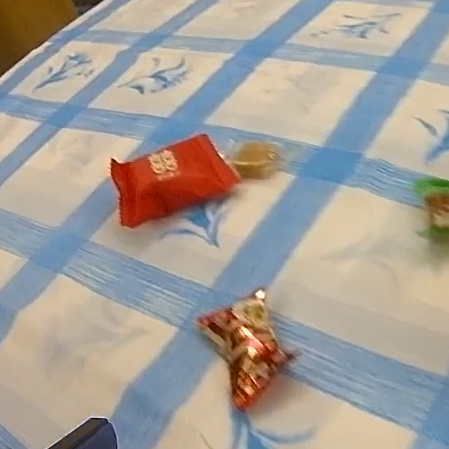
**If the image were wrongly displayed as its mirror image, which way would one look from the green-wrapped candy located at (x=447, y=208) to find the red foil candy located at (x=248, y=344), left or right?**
right

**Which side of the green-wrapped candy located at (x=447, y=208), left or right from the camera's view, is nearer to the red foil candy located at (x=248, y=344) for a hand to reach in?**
left

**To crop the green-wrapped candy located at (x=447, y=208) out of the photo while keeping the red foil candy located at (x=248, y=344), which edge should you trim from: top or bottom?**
top

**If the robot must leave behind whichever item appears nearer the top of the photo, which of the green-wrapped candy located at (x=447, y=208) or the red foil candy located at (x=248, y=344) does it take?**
the red foil candy

